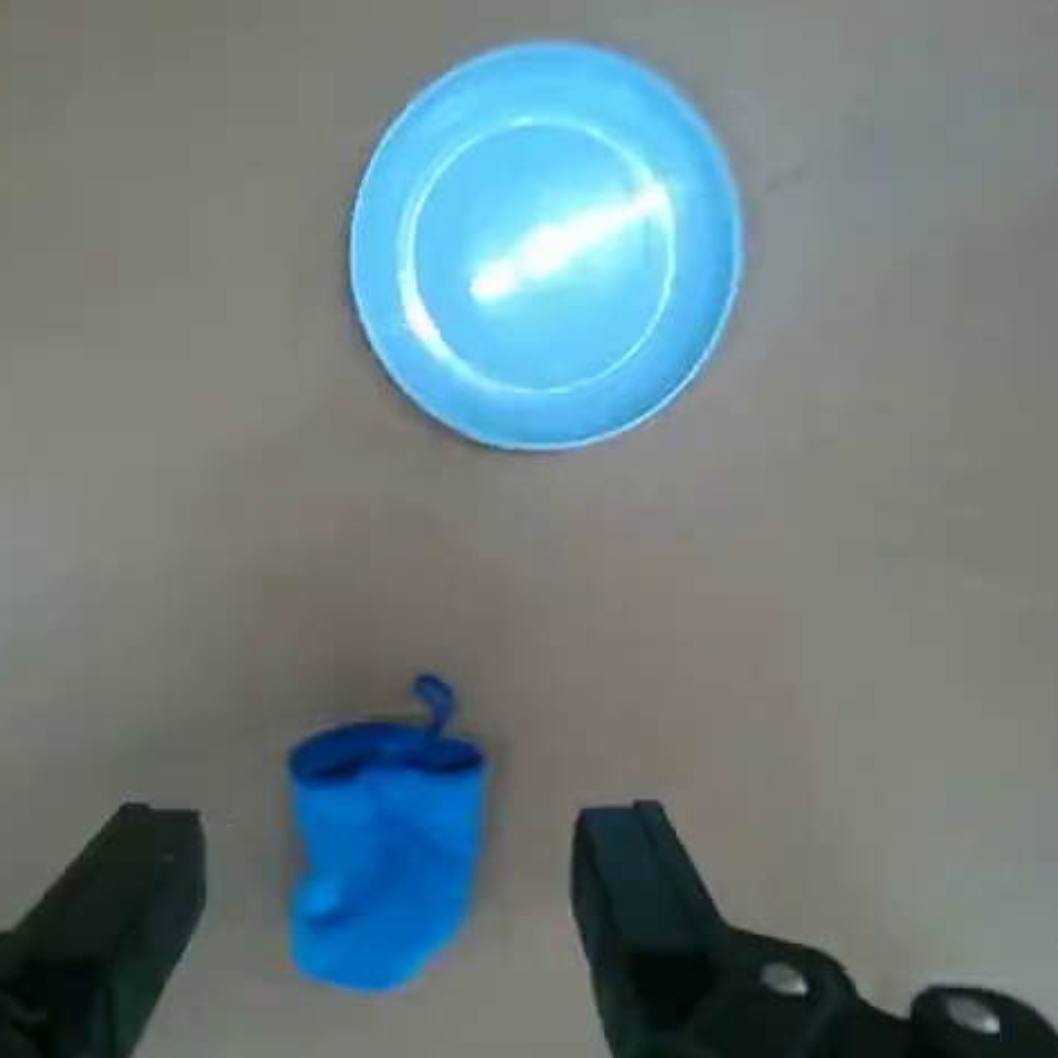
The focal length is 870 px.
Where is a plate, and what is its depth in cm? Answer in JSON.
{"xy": [542, 245], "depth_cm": 45.2}
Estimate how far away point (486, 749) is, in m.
0.52
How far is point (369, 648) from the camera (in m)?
0.51
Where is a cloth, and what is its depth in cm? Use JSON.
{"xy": [382, 850], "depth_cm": 49.6}
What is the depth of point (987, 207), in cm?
45.6
